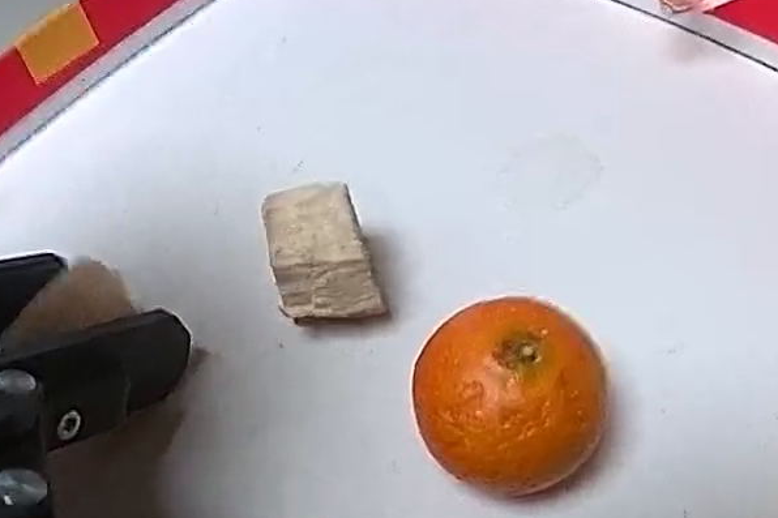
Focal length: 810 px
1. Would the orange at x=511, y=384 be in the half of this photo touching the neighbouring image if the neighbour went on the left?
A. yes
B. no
B
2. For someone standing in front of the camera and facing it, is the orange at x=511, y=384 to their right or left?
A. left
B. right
A
